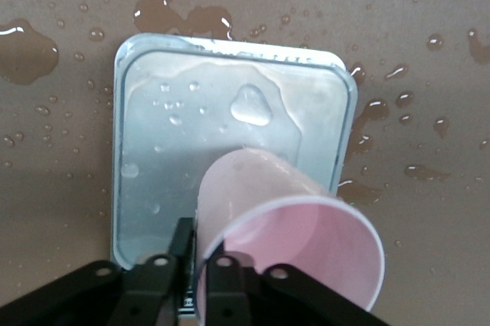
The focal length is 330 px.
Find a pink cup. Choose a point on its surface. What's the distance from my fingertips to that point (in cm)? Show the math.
Where the fingertips would meet: at (200, 250), depth ≈ 16.4 cm
Pink cup: at (261, 207), depth ≈ 11.9 cm
Ahead = object depth - fingertip depth = 11.9 - 16.4 = -4.5 cm
Right of the fingertips ≈ 2.5 cm
Down from the fingertips ≈ -3.3 cm
Distance = √(ahead² + right² + down²) = √((-4.5)² + 2.5² + (-3.3)²) = 6.1 cm
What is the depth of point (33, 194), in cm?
22.8
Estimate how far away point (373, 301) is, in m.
0.13
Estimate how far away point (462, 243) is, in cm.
29.1
